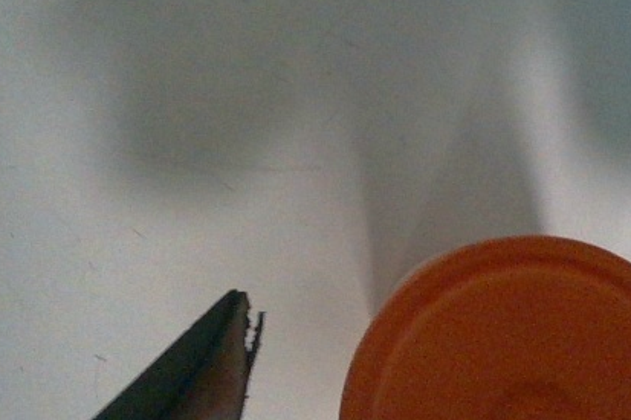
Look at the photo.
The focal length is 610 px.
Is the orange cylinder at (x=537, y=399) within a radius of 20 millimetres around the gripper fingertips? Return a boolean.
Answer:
false
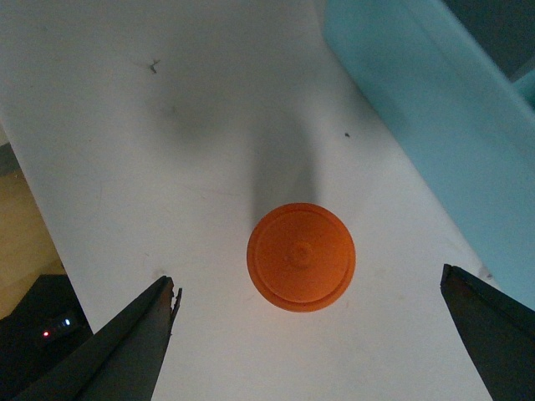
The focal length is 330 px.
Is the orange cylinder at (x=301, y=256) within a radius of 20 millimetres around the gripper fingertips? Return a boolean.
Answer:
false
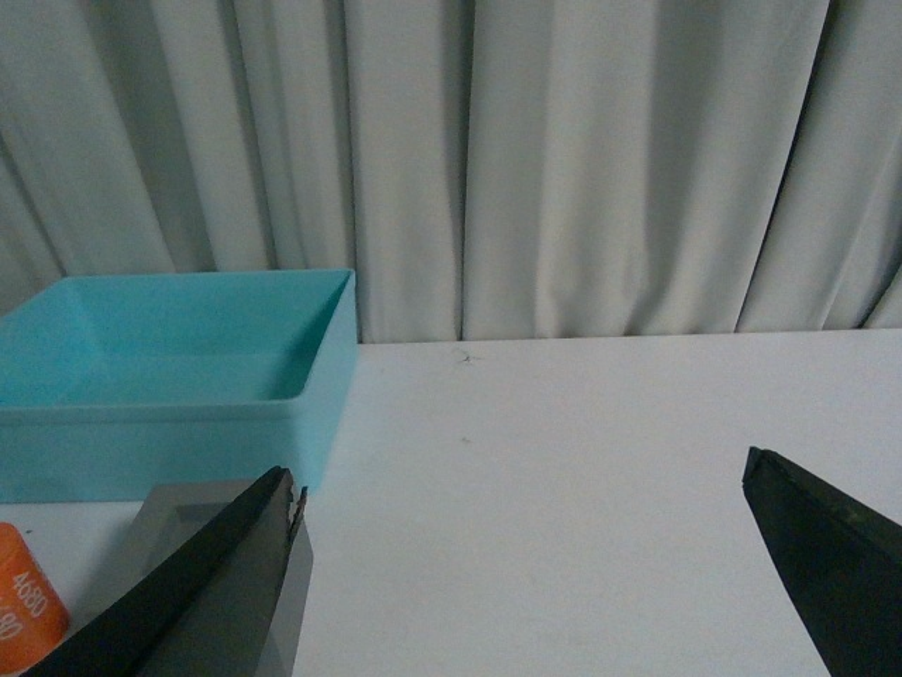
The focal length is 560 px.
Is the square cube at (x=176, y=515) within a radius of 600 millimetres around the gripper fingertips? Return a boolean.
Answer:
true
